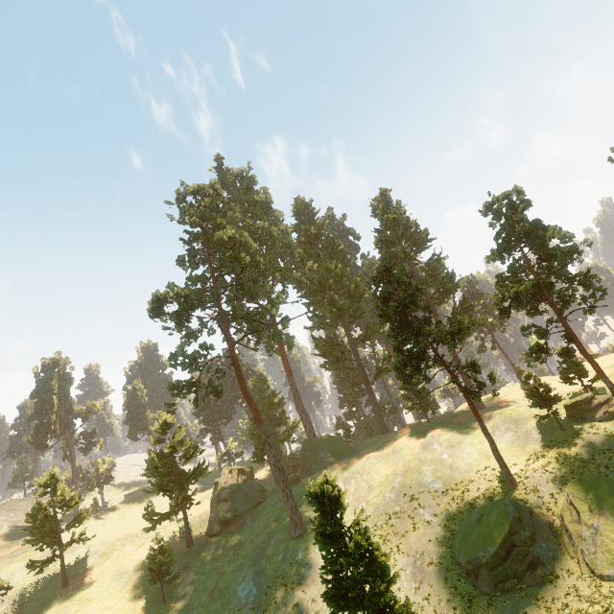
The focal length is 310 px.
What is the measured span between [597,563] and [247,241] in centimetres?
4265

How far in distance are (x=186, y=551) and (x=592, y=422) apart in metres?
46.6

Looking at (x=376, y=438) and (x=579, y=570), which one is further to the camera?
(x=376, y=438)

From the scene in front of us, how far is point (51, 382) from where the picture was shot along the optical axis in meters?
69.9

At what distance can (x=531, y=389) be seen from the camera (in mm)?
31109

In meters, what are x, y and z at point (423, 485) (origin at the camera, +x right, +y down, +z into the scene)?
(12.57, 19.29, 33.09)

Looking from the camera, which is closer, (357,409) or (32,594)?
(32,594)

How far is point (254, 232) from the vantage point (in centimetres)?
5759

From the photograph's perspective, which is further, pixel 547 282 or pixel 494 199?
pixel 494 199

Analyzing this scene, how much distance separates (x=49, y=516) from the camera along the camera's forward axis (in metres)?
38.0

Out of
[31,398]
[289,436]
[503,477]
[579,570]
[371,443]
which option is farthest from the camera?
[31,398]

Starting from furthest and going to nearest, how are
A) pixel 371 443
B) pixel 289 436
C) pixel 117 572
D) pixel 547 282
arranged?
pixel 289 436 → pixel 371 443 → pixel 117 572 → pixel 547 282

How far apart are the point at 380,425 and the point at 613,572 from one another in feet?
117

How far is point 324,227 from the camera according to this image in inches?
2436

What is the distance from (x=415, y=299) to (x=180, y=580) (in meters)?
40.1

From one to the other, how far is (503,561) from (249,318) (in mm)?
33613

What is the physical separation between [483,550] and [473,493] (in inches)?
359

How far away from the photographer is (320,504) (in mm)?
16219

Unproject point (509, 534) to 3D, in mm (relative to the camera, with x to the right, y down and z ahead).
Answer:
(14128, 15864, 21375)

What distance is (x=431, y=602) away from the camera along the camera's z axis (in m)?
23.9

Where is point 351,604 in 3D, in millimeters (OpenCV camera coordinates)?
(2109, 14085, 14516)

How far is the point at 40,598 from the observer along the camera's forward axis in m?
37.4

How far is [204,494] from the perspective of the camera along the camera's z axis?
6031 centimetres
